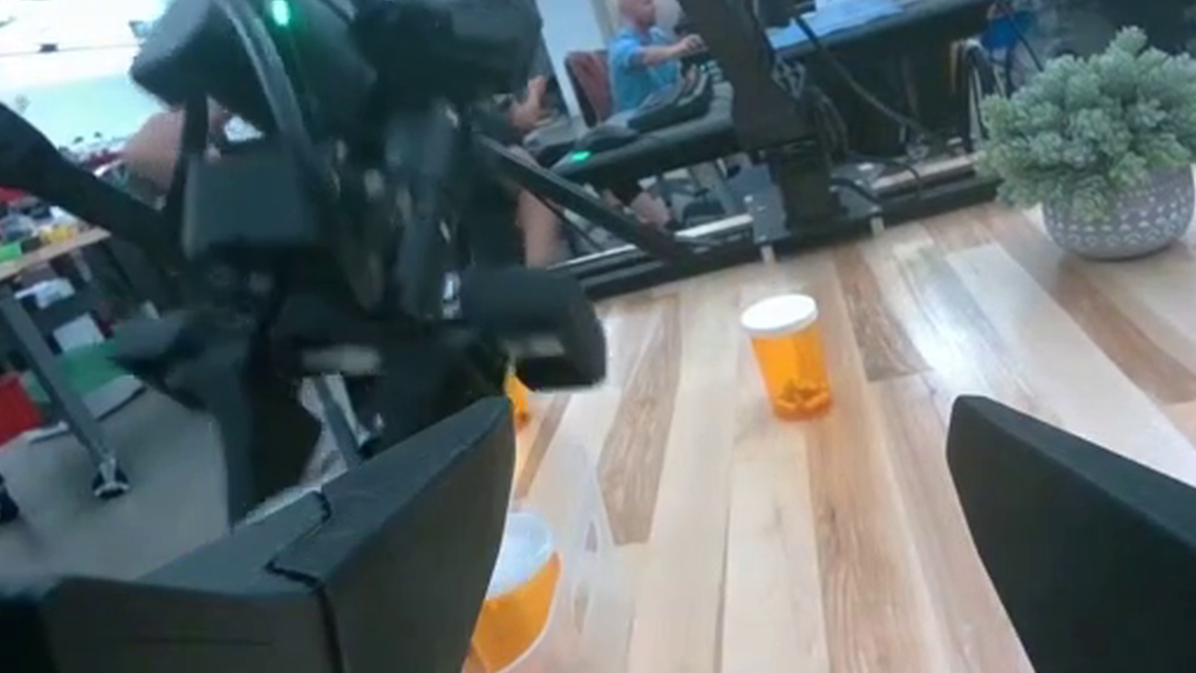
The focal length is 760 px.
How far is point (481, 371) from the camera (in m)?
0.274
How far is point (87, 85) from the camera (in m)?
4.170
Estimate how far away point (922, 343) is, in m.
0.502
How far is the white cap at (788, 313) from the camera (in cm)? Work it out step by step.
True size ≈ 4.5 cm
Edge pixels: (741, 323), (817, 308)
Size in pixels = √((817 − 741)² + (323 − 308)²) = 77 px
Distance from the camera = focal length × true size / size in pixels = 760 × 4.5 / 77 = 44.4 cm
